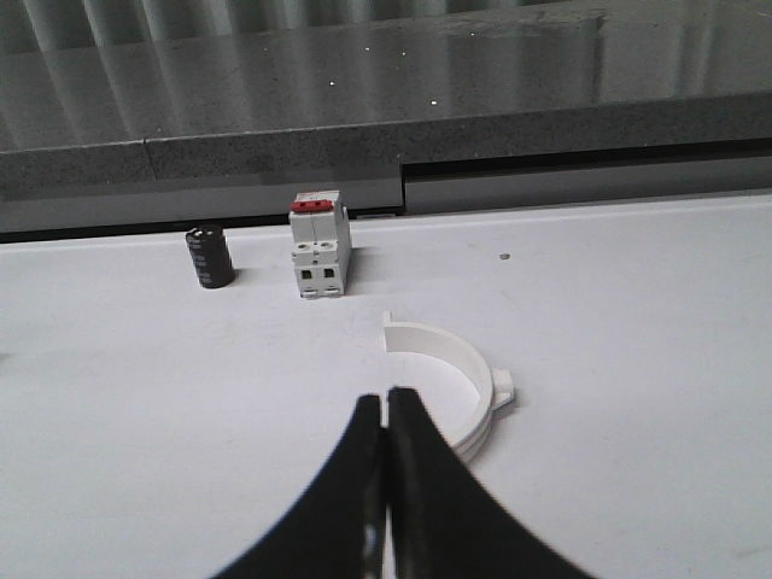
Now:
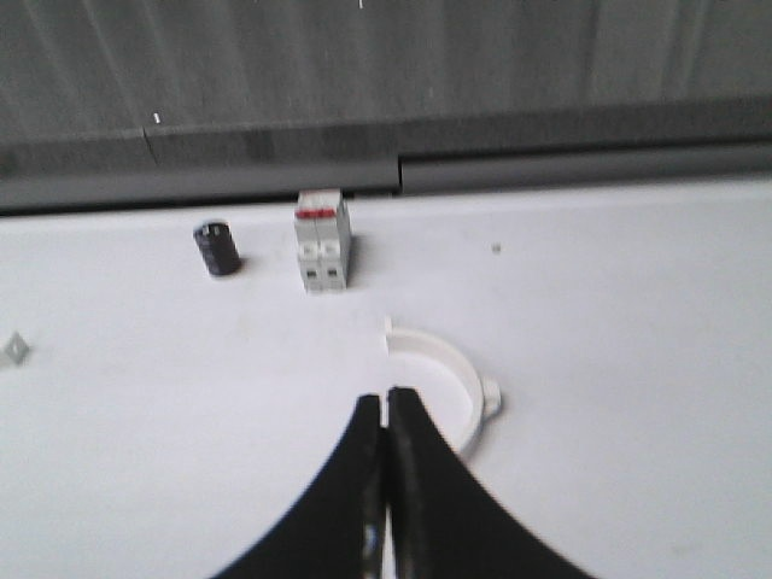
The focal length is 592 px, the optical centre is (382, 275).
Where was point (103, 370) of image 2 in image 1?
[74, 372]
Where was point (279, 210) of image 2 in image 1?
[278, 228]
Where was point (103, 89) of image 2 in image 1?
[108, 114]
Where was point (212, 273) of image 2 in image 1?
[203, 283]
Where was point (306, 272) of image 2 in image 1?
[301, 271]
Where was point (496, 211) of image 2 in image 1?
[504, 224]
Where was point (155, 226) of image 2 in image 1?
[149, 243]
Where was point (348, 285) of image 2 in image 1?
[346, 290]
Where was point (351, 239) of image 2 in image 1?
[351, 249]
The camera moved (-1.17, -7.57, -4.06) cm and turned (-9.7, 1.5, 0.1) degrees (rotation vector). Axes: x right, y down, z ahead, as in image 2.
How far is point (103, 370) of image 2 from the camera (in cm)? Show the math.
Same point in image 1: (74, 372)
Lens distortion: small
Corrected for the turn = (74, 372) rotated by (9.7, -1.5, -0.1) degrees = (58, 272)
Parallax in y = 272 - 370 = -98 px
Pixels from centre = 272 - 275 = -3 px
Depth = (focal length * move down - pixels from centre * move ahead) / parallax = (592 * (-7.57) - (-3) * (-4.06)) / (-98) = (-4481.44 - 12.18) / (-98) = -4493.62 / (-98) = 45.9 cm
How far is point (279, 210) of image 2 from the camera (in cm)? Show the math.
Same point in image 1: (278, 228)
Lens distortion: small
Corrected for the turn = (278, 228) rotated by (9.7, -1.5, -0.1) degrees = (259, 124)
Parallax in y = 124 - 210 = -86 px
Pixels from centre = 124 - 275 = -151 px
Depth = (focal length * move down - pixels from centre * move ahead) / parallax = (592 * (-7.57) - (-151) * (-4.06)) / (-86) = (-4481.44 - 613.06) / (-86) = -5094.5 / (-86) = 59.2 cm
